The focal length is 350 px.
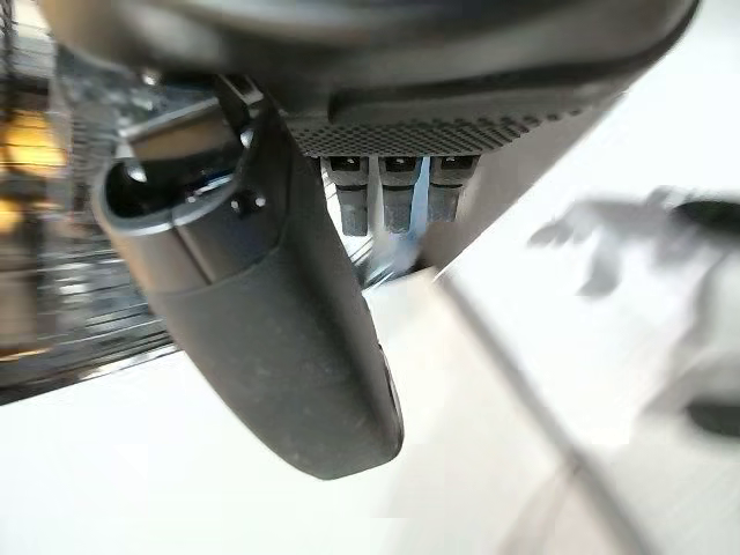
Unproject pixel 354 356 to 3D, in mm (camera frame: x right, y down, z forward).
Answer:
(-3, 14, 69)

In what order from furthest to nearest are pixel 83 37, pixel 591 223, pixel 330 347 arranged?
1. pixel 591 223
2. pixel 330 347
3. pixel 83 37

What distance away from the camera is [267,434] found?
0.075 m

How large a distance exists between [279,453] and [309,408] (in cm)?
1.8

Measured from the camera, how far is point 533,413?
2.708 feet

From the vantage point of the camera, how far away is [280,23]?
4.5 centimetres

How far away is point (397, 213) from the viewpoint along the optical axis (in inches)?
6.66

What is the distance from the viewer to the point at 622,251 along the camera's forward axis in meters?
0.698

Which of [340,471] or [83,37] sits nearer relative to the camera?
[83,37]

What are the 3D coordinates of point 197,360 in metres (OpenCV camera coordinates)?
(-0.031, 0.013, 0.063)

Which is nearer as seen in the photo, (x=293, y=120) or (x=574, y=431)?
(x=293, y=120)

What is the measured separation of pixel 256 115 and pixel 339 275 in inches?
1.16

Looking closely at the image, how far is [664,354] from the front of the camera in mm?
670

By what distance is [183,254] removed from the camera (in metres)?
0.050

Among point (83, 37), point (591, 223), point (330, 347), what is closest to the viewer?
point (83, 37)

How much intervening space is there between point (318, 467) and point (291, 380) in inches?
1.22

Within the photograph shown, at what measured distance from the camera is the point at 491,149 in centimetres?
8.6

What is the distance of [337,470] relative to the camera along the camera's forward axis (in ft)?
0.283

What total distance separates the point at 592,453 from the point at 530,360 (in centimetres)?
22.8

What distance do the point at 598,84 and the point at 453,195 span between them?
0.334 ft

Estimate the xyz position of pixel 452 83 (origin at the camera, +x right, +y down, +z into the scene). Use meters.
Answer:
(0.013, -0.031, 0.052)

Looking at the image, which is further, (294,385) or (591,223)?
(591,223)

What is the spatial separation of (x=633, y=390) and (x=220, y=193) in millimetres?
888
